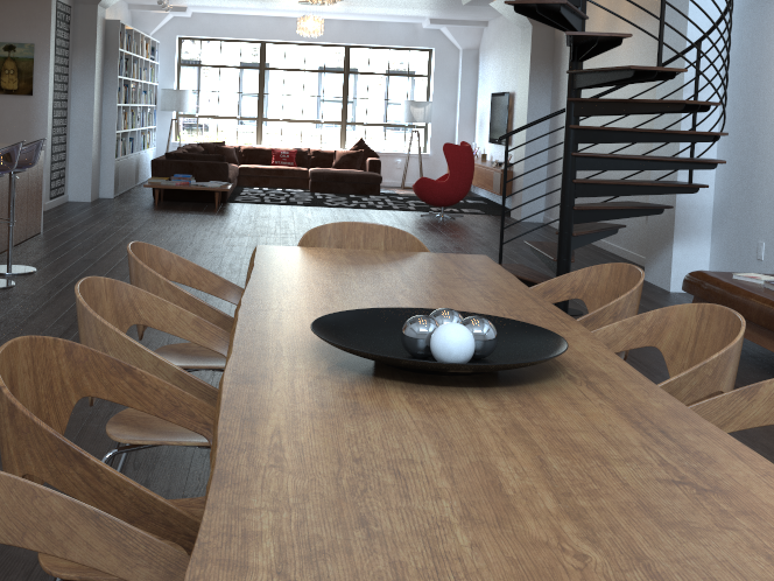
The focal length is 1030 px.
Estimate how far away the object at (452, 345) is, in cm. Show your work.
Edges: (429, 343), (475, 343)
Physical span ≈ 10.1 cm
Span in pixels = 475 - 429 = 46 px
Depth = focal length · physical span / span in pixels = 1030 · 10.1 / 46 = 226.2 cm
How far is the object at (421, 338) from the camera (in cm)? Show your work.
Edges: (420, 314), (420, 358)
Physical span ≈ 10.2 cm
Span in pixels = 358 - 314 = 44 px
Depth = focal length · physical span / span in pixels = 1030 · 10.2 / 44 = 238.8 cm
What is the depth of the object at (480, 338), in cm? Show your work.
Edges: (473, 314), (488, 355)
Physical span ≈ 10.1 cm
Span in pixels = √((488 - 473)² + (355 - 314)²) = 44 px
Depth = focal length · physical span / span in pixels = 1030 · 10.1 / 44 = 236.4 cm
